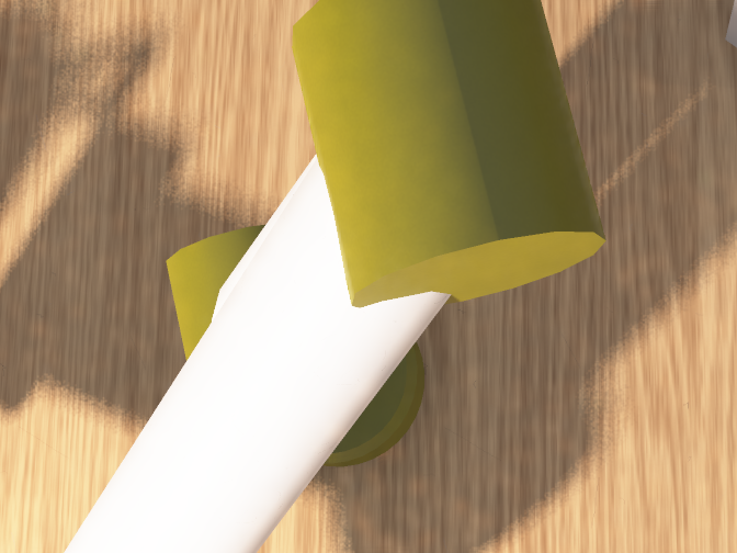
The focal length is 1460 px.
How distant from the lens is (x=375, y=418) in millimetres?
627

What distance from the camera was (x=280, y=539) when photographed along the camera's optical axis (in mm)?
659

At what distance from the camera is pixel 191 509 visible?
0.384 meters

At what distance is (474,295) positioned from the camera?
36.1cm

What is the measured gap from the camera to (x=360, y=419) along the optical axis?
0.628m

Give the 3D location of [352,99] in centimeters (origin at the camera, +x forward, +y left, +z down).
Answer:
(32.1, 0.3, -3.9)

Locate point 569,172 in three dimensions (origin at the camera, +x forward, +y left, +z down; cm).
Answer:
(32.1, -4.4, -2.3)

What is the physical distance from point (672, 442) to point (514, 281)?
0.310 metres

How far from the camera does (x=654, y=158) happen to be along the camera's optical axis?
2.176ft

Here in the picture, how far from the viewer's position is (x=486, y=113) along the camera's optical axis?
1.028 feet

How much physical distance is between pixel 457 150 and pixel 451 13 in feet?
0.102

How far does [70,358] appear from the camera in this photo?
690mm

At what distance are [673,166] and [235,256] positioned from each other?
0.818 feet

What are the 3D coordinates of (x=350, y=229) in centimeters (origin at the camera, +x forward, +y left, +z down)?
(32.5, 0.4, -1.0)

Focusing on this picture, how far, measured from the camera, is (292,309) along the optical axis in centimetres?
34.9
